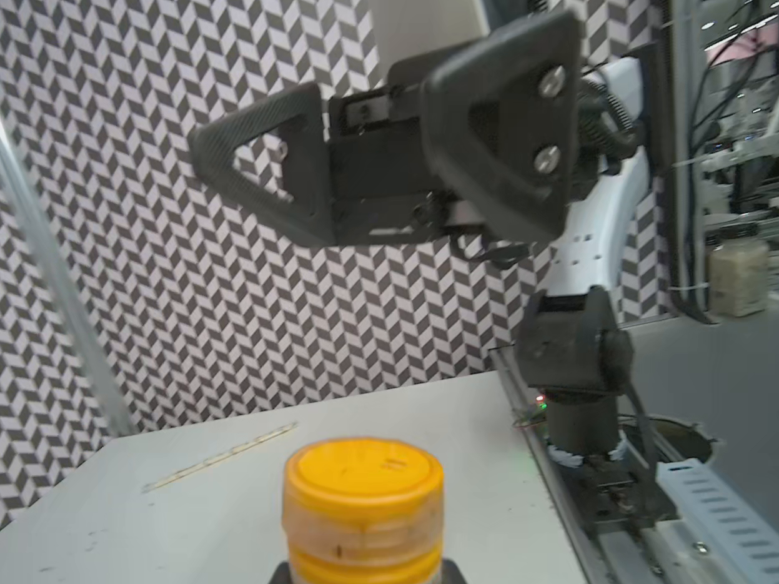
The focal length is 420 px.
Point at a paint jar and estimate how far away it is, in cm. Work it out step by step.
Position in the image: (364, 504)
Edges: (289, 559), (441, 559)
Size in the image = 441 - 289 = 152 px
Actual size ≈ 2.8 cm
Distance = focal length × actual size / size in the image = 420 × 2.8 / 152 = 7.7 cm
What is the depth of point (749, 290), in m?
0.528
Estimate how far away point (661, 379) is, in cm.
48.2
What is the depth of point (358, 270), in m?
0.679
